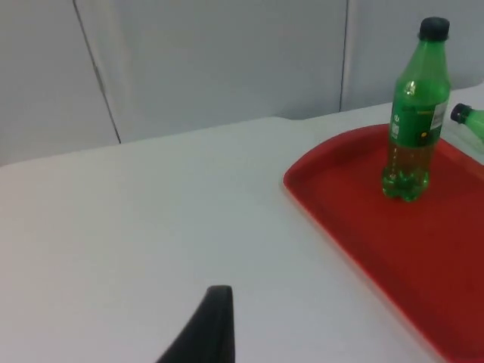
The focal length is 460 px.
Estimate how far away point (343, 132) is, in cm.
72.4
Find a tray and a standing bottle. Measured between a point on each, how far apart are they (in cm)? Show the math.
Tray: at (423, 250), depth: about 56.6 cm
Standing bottle: at (412, 128), depth: about 55.0 cm
Difference in the image plane: about 14.7 cm
Depth difference = 56.6 - 55.0 = 1.6 cm
Straight-line distance = sqrt(difference in the image plane^2 + depth difference^2) = sqrt(14.7^2 + 1.6^2) = 14.8 cm
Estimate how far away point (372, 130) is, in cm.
72.1
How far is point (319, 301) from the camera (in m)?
0.521
